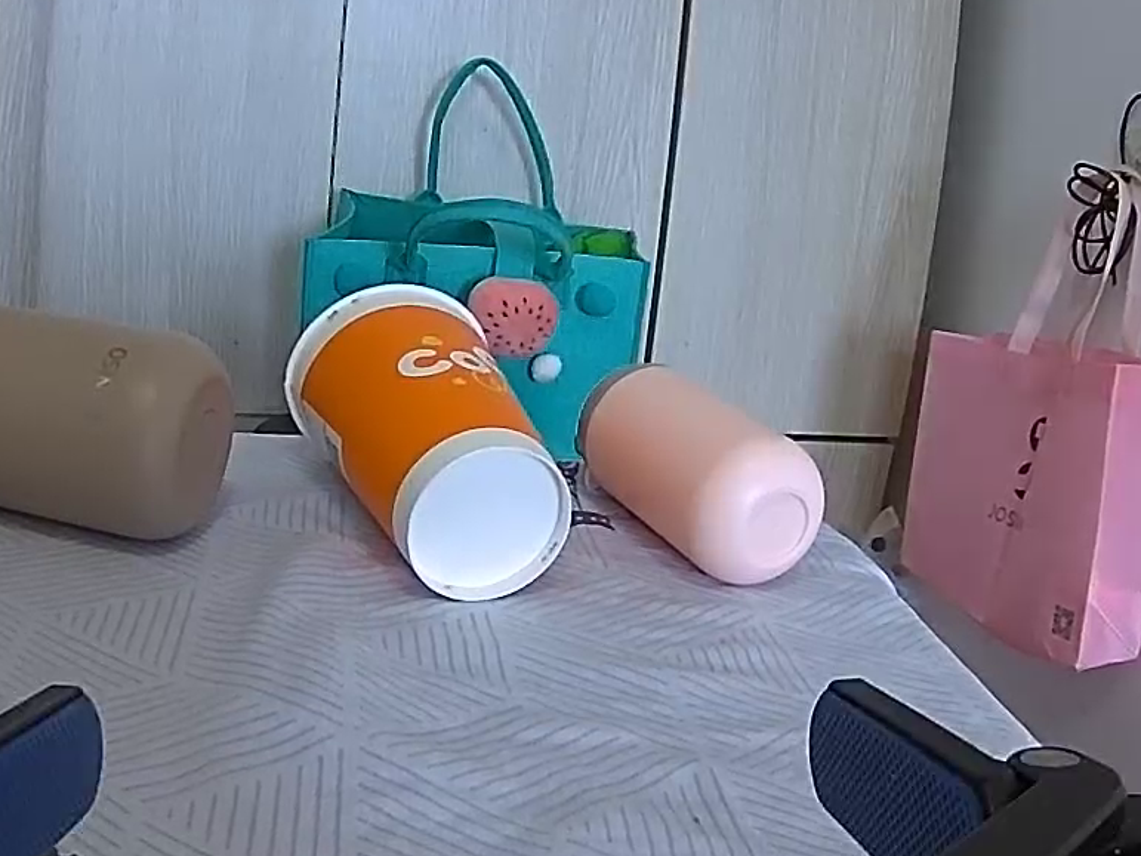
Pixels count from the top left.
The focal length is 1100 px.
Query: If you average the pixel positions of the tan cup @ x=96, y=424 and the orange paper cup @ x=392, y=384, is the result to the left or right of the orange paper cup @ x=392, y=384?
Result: left
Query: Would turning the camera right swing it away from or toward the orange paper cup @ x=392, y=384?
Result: away from
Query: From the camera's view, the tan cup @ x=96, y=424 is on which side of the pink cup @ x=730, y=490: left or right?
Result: left
